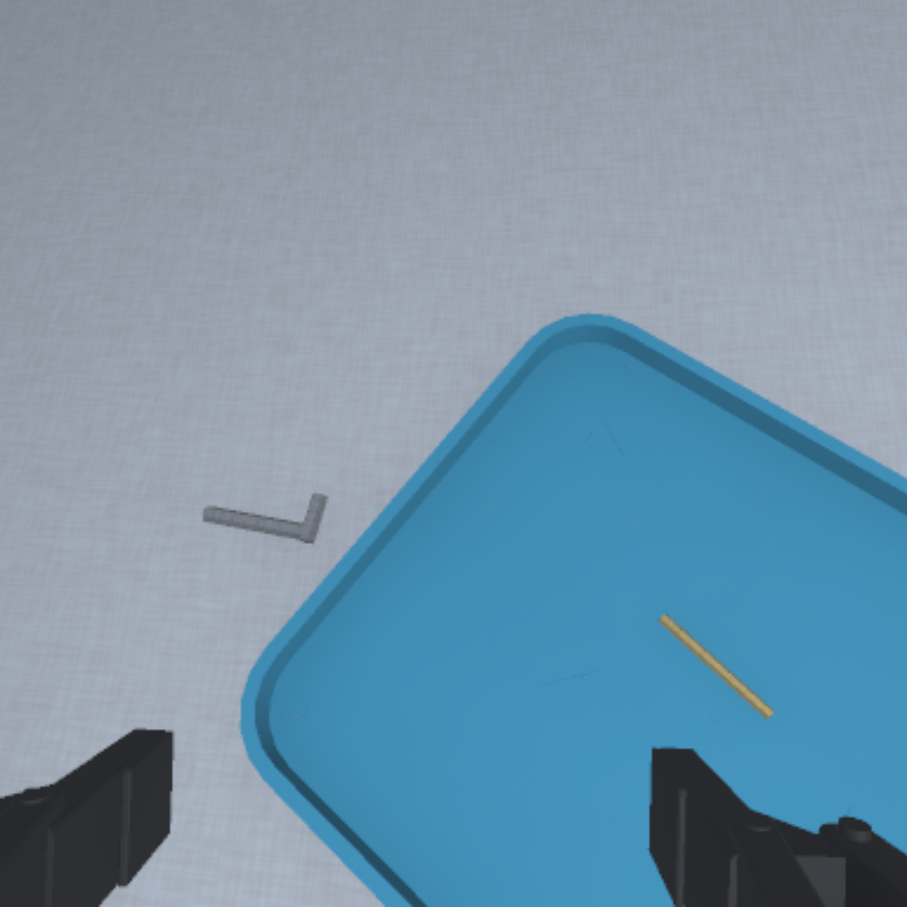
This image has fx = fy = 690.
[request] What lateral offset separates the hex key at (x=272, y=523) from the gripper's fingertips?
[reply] Left 56 millimetres.
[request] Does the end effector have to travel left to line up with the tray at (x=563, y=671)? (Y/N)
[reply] N.
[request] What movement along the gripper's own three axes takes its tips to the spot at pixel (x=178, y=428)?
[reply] Left 100 millimetres, up 80 millimetres, forward 123 millimetres.
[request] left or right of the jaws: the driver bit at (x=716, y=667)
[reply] Right.
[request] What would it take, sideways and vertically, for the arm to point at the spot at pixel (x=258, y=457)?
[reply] Left 66 millimetres, up 69 millimetres.
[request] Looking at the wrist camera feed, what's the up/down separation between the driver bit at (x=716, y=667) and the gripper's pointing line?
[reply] Up 7 millimetres.
